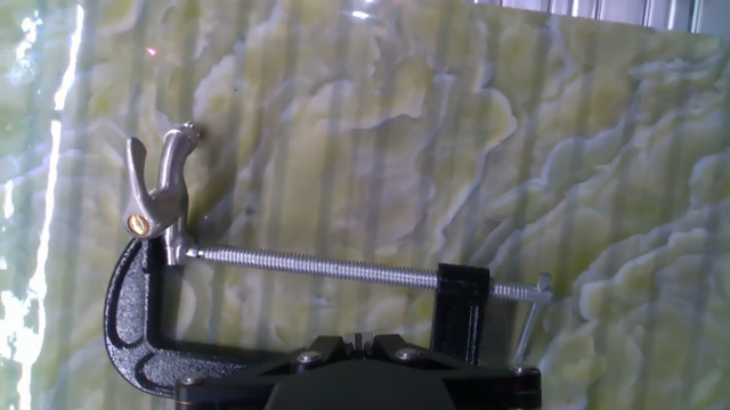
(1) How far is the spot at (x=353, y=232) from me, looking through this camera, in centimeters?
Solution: Approx. 41.1 centimeters
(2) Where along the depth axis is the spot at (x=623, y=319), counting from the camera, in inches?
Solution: Approx. 16.4 inches
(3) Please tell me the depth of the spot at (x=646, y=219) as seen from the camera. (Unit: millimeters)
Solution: Approx. 412 millimeters
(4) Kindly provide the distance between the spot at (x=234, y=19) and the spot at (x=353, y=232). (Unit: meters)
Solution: Approx. 0.189 meters
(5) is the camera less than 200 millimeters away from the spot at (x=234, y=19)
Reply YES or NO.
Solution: NO
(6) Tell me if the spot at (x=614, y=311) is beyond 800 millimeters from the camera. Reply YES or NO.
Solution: NO
